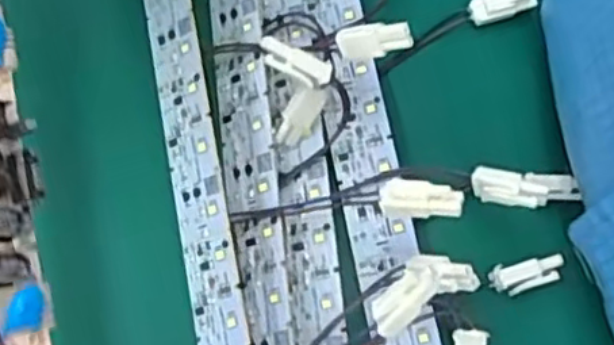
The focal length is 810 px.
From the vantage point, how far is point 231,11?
321 millimetres

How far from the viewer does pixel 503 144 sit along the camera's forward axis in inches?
13.01

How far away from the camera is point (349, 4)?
1.081 ft

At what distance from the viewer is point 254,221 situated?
297 millimetres

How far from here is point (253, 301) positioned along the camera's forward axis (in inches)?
11.49

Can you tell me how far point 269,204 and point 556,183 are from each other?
4.45 inches

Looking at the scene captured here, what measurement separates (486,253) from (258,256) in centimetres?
8.8

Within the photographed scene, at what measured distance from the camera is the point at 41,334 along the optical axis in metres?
0.182

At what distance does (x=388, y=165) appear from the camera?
31.3cm

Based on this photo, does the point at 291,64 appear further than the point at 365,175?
No

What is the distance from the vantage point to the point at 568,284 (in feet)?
1.025

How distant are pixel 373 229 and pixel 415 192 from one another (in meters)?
0.045

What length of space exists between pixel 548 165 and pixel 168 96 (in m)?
0.151

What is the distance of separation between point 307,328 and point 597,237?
10.1 centimetres

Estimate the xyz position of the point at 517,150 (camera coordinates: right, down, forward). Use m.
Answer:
(0.083, -0.009, 0.329)

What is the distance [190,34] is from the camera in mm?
310

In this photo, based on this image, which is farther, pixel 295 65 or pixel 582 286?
pixel 582 286

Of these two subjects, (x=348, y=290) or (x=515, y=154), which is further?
(x=515, y=154)

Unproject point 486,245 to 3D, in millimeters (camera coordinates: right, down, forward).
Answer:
(68, 28, 317)

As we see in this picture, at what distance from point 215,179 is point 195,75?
4.2 centimetres

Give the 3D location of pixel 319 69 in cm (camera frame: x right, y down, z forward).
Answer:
(0.4, -3.5, 28.0)
